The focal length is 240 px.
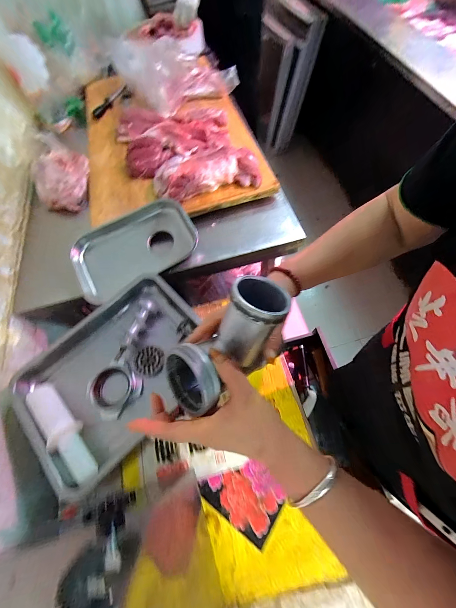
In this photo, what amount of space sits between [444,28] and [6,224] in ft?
7.65

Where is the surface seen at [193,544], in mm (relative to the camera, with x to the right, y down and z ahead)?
(-59, 403, 409)

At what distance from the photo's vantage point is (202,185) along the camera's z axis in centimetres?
66.9

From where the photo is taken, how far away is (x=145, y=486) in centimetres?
44.2

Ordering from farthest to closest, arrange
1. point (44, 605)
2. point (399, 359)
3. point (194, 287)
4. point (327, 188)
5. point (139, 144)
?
point (327, 188) > point (194, 287) > point (139, 144) > point (399, 359) > point (44, 605)

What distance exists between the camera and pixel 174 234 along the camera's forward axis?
26.39 inches

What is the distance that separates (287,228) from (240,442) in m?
0.56

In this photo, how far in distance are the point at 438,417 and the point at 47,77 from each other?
1.41 metres

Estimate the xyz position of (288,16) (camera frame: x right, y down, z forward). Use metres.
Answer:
(0.295, -1.409, 1.196)

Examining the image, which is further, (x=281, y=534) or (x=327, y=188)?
(x=327, y=188)

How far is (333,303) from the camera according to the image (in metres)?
0.83

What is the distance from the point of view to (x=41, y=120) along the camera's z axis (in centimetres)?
94.2

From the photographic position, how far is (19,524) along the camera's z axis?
466mm

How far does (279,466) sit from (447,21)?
2390 millimetres

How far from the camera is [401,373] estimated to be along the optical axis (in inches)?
11.77

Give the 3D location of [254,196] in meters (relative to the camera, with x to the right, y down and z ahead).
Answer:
(0.075, -0.304, 0.689)

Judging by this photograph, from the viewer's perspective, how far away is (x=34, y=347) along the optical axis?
2.126ft

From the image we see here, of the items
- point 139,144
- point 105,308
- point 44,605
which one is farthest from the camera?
point 139,144

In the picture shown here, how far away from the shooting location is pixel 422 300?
23.3cm

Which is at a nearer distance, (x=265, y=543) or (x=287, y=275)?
(x=287, y=275)

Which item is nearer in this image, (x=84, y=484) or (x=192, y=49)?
(x=84, y=484)

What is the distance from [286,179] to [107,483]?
170.8 centimetres

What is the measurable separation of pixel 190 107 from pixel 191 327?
0.78 meters
